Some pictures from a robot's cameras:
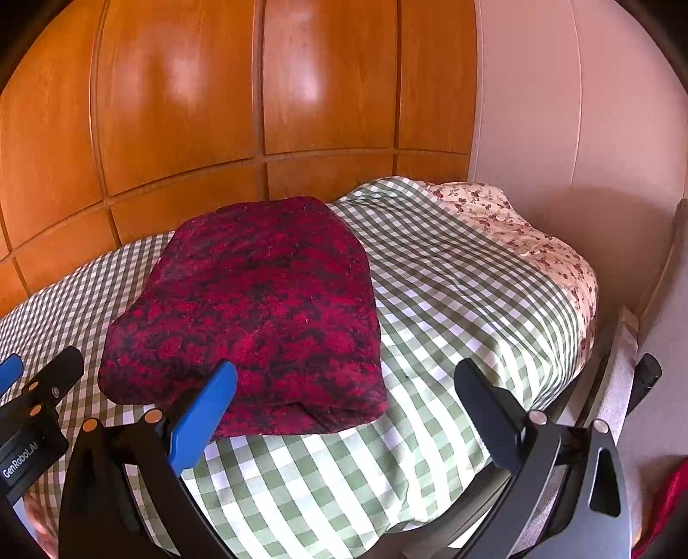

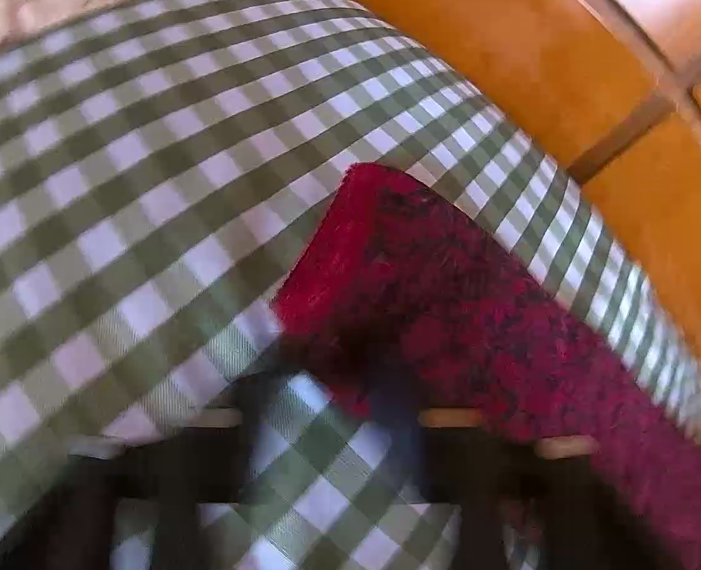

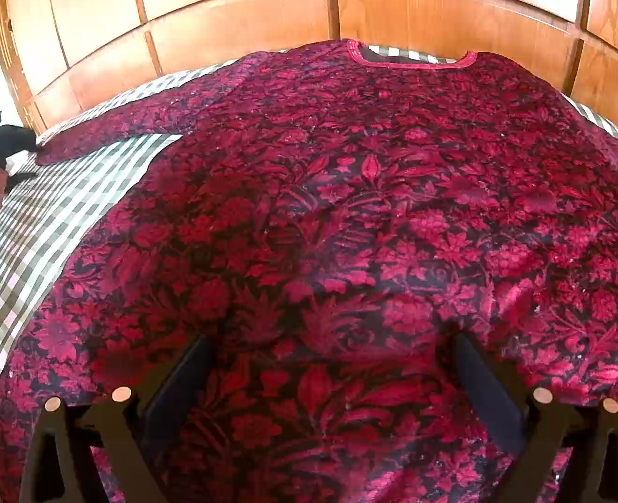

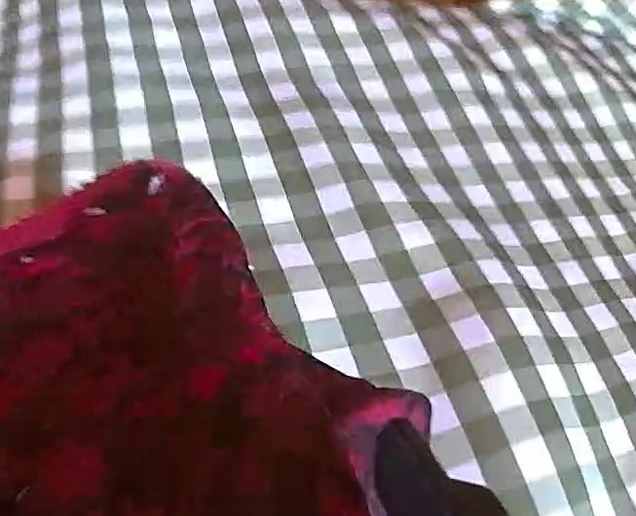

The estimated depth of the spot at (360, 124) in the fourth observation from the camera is 330 mm.
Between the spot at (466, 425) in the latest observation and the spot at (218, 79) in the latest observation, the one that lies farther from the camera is the spot at (218, 79) in the latest observation.
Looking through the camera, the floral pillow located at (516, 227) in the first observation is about 633 mm away.
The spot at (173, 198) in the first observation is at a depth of 511 mm.
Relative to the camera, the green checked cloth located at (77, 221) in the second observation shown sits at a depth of 104 mm.
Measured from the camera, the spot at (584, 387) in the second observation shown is 166 mm away.
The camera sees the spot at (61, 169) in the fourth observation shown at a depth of 269 mm.
